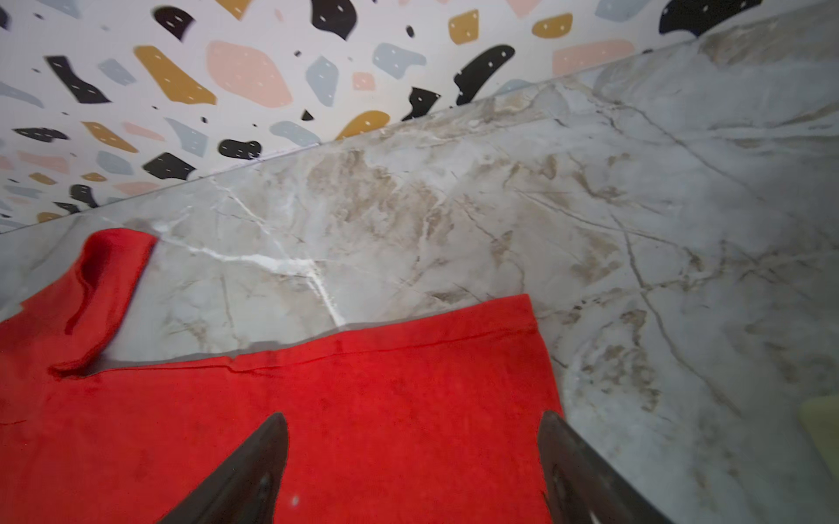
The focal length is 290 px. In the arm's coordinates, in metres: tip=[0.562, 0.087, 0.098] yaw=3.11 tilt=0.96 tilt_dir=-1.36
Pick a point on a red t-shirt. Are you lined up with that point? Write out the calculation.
Red t-shirt: at (412, 406)
Where the gripper would land if it went straight down: (453, 420)
Gap right in the image ≈ -0.023 m
Gap up in the image ≈ 0.006 m
Image right, in the arm's axes = (cos(yaw), sin(yaw)) = (cos(3.11), sin(3.11)) = (-1.000, 0.032)
Image up, in the arm's axes = (-sin(yaw), cos(yaw)) = (-0.032, -1.000)
Move = gap right × image right + gap up × image up = -0.023 × (-1.000, 0.032) + 0.006 × (-0.032, -1.000) = (0.023, -0.007) m
Target = tip + move = (0.562, 0.087) + (0.023, -0.007) = (0.585, 0.080) m
Distance to move = √(0.023² + (-0.007)²) = 0.024 m
Lined up (within 0.02 m)? 0.024 ≥ 0.02, so no
